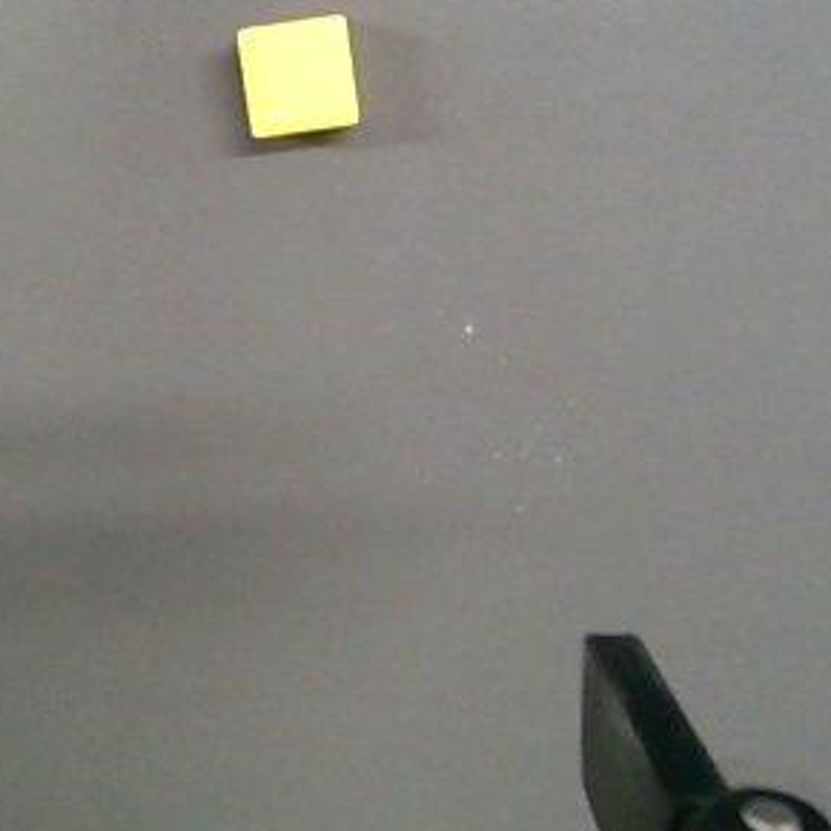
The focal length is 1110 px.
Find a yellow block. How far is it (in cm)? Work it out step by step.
Pixel: (296, 61)
Opposite edges: (290, 21), (306, 131)
Span in the image = √((306 - 290)² + (131 - 21)²) = 111 px
Physical span ≈ 5.3 cm
Distance from the camera = focal length × physical span / span in the image = 1110 × 5.3 / 111 = 53.0 cm
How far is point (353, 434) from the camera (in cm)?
58.8
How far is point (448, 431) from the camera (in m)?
0.587
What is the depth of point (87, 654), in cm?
61.7
